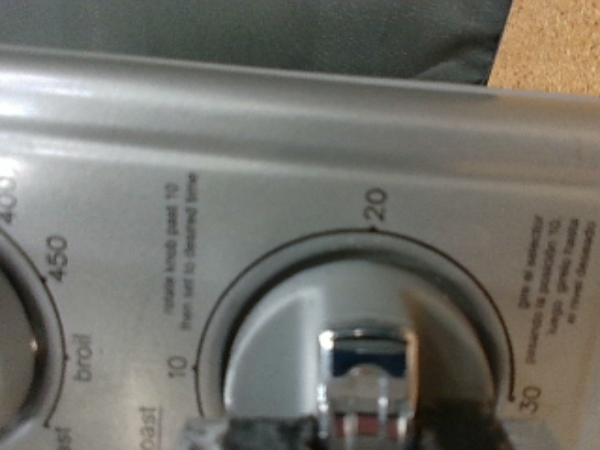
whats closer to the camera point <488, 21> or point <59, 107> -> point <59, 107>
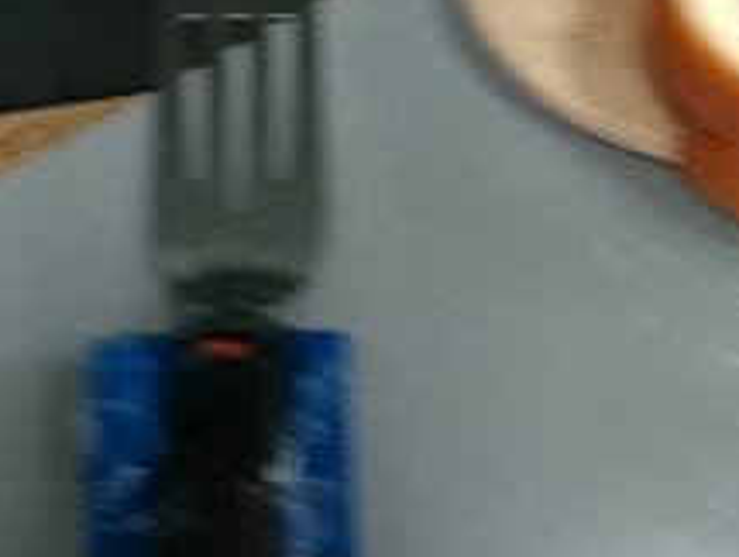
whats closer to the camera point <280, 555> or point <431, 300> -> point <280, 555>
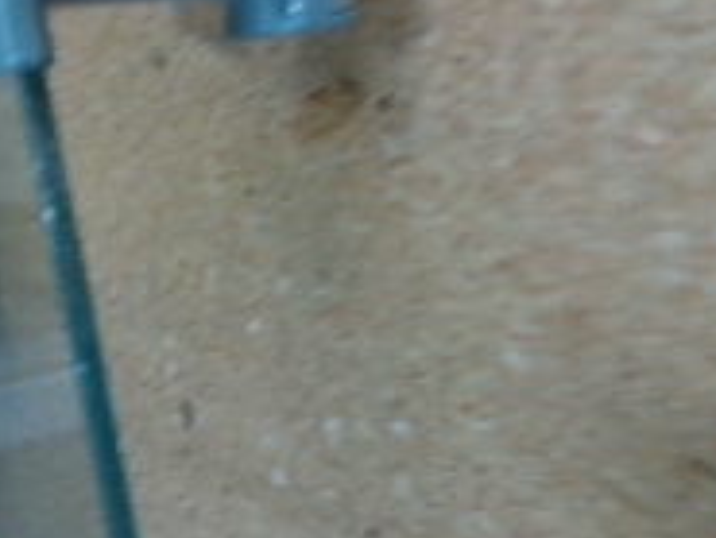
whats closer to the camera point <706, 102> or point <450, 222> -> point <706, 102>
